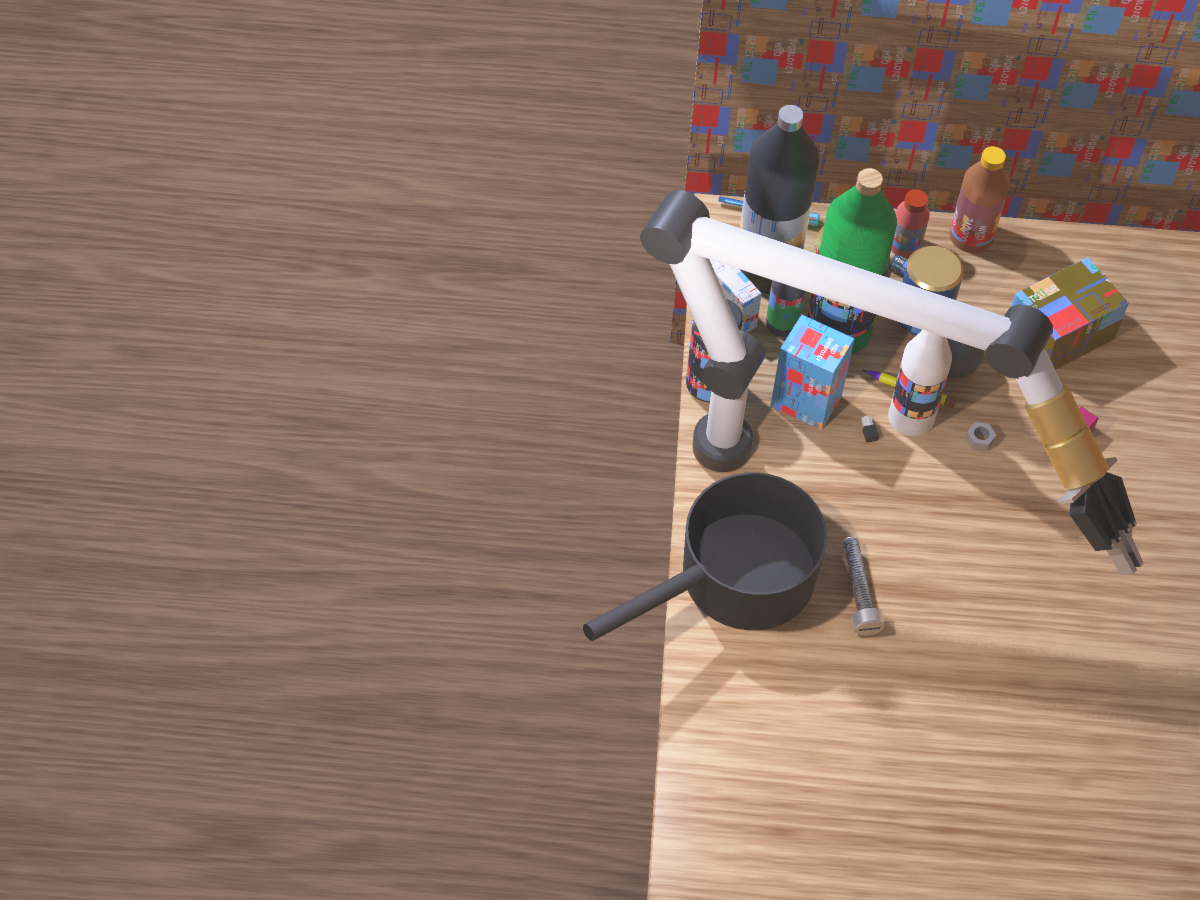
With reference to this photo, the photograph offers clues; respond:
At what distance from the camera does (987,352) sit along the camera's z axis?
8.001 feet

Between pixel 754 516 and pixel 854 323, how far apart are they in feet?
0.960

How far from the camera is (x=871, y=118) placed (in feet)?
10.265

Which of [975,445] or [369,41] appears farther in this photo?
[369,41]

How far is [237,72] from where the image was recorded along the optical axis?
3934 millimetres

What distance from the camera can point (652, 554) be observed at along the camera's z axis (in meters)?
3.413

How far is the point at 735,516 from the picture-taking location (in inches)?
106.12

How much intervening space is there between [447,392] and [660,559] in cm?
46.8

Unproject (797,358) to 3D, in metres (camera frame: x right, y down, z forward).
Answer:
(0.246, -0.114, 2.679)

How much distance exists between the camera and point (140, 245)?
3714 millimetres

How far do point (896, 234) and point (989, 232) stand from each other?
0.413 feet

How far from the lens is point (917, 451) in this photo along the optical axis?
276.0 centimetres

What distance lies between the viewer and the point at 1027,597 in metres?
2.650

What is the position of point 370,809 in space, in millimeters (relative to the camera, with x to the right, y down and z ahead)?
(-338, 529, 3168)

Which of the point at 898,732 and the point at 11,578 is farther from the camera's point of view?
the point at 11,578

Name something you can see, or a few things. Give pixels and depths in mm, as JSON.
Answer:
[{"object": "bolt", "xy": [865, 612], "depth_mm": 2590}]

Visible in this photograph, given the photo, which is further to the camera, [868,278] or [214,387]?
[214,387]

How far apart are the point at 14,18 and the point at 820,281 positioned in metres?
2.145
